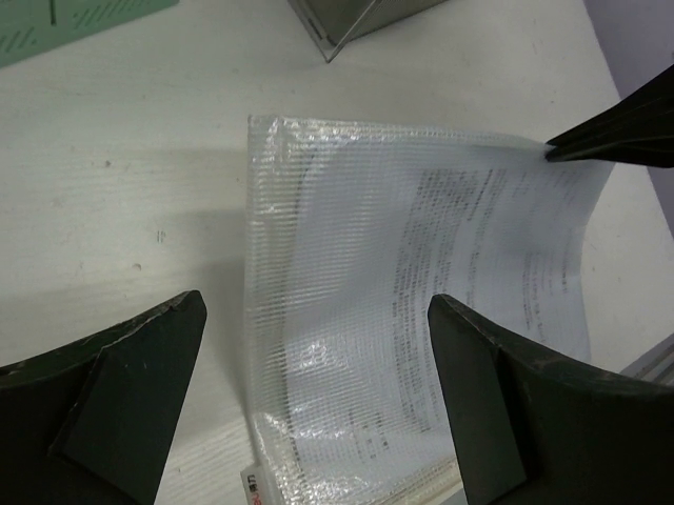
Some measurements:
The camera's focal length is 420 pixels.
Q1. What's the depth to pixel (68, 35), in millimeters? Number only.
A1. 207

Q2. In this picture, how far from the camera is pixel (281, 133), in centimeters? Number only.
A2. 17.2

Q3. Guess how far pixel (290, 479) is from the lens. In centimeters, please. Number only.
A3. 21.9

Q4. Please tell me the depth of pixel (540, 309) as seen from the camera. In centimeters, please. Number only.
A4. 36.3

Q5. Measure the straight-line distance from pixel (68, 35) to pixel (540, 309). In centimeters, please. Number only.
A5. 38.9

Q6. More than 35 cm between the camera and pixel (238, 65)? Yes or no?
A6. no

